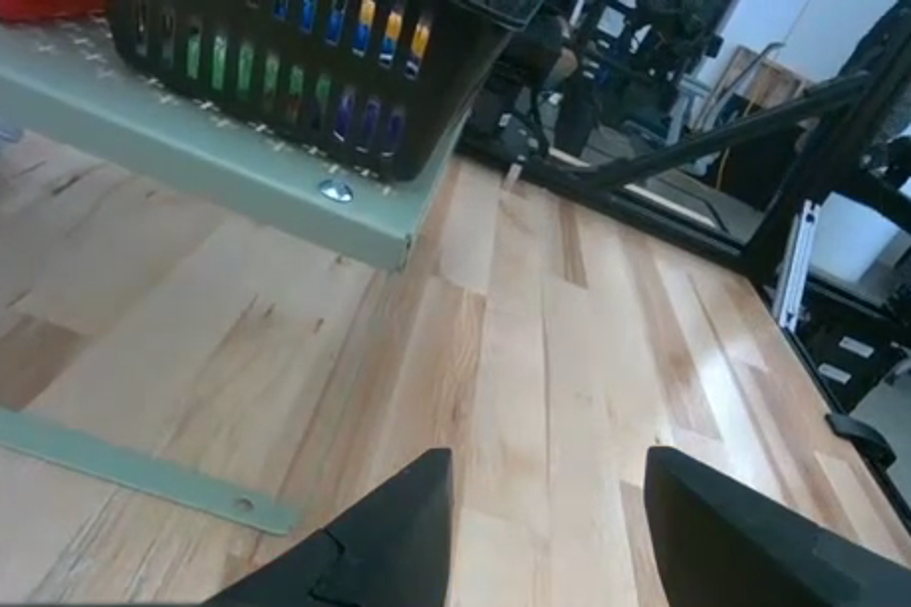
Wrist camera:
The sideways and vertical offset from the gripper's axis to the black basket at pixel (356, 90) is 4.8 centimeters left and 6.5 centimeters up.
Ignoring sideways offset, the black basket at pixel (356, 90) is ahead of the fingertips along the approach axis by 8.8 centimeters.
